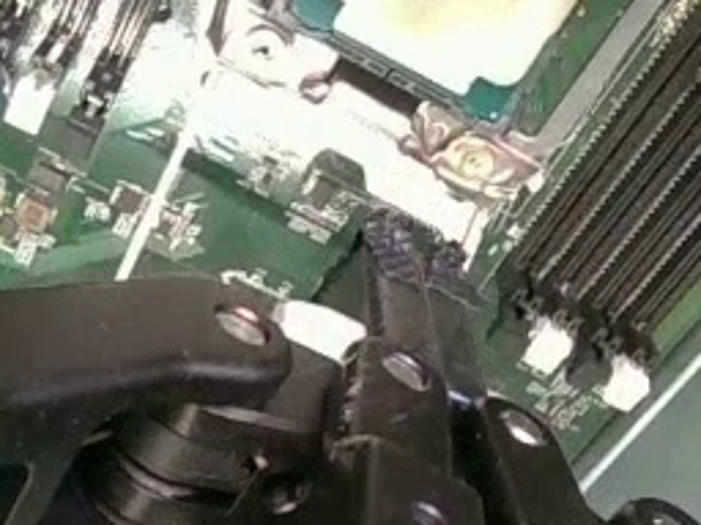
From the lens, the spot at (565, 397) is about 25 cm away.
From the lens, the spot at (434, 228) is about 23 cm away.
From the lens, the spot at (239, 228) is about 23 cm away.
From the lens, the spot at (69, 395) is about 9 cm away.
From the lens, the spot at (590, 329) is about 23 cm away.
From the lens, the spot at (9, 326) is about 9 cm away.
